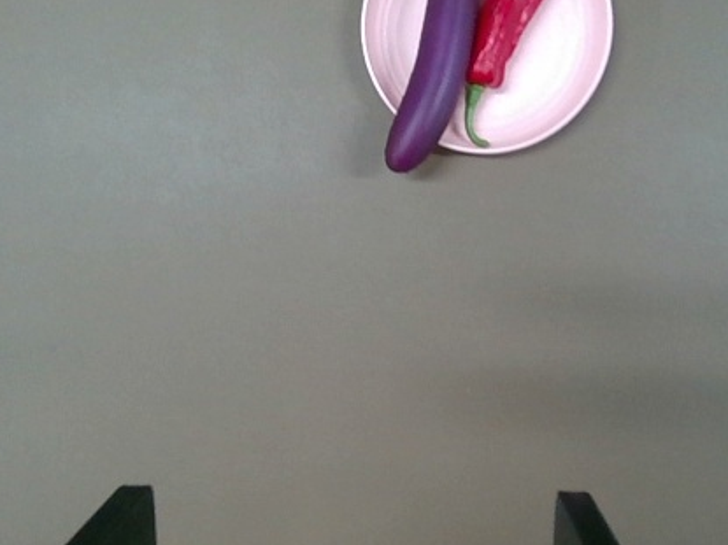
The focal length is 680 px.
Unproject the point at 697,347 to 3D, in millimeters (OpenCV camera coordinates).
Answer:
(287, 65, 569)

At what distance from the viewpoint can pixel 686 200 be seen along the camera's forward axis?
55.8 centimetres

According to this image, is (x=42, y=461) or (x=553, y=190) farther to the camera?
(x=42, y=461)

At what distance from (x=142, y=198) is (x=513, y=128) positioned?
0.32 metres

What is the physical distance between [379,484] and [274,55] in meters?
0.38

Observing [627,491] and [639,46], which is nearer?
[639,46]

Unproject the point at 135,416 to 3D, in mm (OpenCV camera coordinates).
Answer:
(-202, 128, 613)

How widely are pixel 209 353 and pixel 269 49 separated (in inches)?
10.41

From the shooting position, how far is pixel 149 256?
597 mm

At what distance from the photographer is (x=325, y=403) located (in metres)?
0.60

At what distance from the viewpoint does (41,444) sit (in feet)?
2.04

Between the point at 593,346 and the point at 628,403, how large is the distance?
60 mm

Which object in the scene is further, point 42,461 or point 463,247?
point 42,461

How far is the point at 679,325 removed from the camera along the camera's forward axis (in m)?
0.57

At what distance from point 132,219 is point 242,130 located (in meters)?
0.12

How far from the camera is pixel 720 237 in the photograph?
1.832 ft

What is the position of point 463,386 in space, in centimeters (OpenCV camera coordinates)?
(8.7, 9.9, 58.8)

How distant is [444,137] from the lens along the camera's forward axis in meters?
0.55

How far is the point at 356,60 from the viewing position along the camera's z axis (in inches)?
22.38

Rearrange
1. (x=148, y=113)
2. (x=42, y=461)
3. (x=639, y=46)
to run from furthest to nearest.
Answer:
(x=42, y=461), (x=148, y=113), (x=639, y=46)

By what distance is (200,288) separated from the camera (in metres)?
0.60

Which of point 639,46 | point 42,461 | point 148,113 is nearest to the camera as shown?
point 639,46

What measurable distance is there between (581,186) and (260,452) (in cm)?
36.2
